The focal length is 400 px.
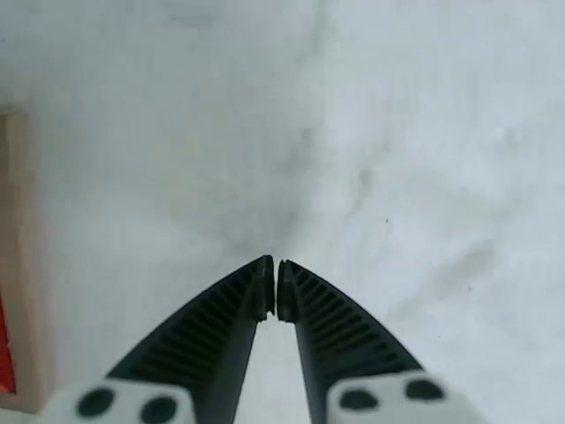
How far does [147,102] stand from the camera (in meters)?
0.112

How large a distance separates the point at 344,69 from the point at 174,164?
5.6 cm

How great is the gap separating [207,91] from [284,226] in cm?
4.6

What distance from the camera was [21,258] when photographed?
12.9 cm

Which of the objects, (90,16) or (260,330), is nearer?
(90,16)

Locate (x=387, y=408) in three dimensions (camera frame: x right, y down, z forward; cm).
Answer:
(1.7, 3.4, 7.0)

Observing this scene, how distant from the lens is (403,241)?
5.03 inches

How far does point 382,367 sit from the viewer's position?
3.30 inches

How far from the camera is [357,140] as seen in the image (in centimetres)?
11.5

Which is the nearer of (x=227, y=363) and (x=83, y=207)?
(x=227, y=363)

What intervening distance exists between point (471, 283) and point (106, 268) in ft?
0.400

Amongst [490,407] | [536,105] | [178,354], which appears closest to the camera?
[178,354]

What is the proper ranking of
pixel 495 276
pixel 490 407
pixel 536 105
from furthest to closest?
pixel 490 407 > pixel 495 276 > pixel 536 105

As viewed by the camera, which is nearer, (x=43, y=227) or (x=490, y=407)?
(x=43, y=227)

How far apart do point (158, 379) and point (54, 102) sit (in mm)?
82

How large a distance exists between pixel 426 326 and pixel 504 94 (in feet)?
0.260

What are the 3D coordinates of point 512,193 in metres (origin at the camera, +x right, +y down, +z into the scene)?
(0.066, -0.006, 0.121)

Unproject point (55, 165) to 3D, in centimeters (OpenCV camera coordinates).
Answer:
(-7.1, -1.4, 11.9)

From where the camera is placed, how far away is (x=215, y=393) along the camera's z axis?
8.2cm

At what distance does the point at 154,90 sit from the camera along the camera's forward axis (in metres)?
0.110

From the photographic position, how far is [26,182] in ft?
0.393

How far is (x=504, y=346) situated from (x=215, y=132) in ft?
0.409

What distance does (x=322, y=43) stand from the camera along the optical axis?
0.345ft
